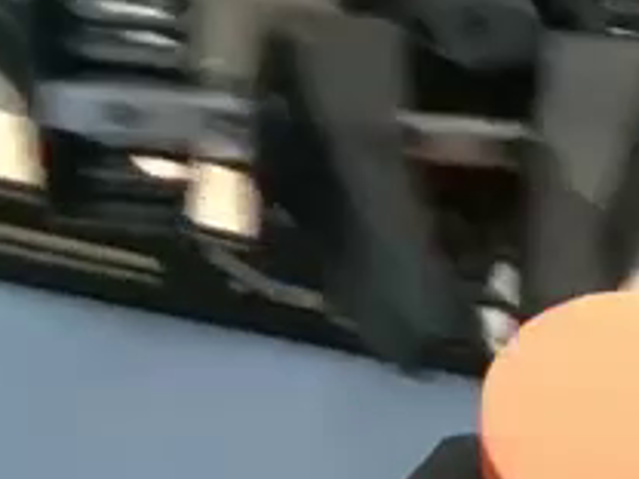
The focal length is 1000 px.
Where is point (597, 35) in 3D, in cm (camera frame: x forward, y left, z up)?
(20.6, -5.9, 4.3)

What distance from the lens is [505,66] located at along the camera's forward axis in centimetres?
21.7

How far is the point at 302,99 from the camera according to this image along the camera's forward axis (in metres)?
0.19

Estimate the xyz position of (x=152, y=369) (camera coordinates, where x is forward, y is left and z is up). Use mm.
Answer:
(535, 83, -68)

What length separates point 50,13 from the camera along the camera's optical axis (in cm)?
22.6

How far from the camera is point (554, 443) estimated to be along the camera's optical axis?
8.2 cm

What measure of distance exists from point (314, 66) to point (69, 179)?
6.9cm

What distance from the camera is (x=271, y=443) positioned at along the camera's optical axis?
0.51 metres

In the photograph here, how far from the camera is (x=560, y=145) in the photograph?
17.8cm

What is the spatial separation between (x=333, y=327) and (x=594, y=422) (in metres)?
0.50

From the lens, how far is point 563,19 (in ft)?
0.71

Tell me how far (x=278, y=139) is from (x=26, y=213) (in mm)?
428

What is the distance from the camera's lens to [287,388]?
0.55 m

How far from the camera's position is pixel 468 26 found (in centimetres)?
21.6

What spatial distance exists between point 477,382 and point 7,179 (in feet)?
0.97

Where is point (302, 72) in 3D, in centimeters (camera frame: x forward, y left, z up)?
(19.2, 0.2, 3.1)
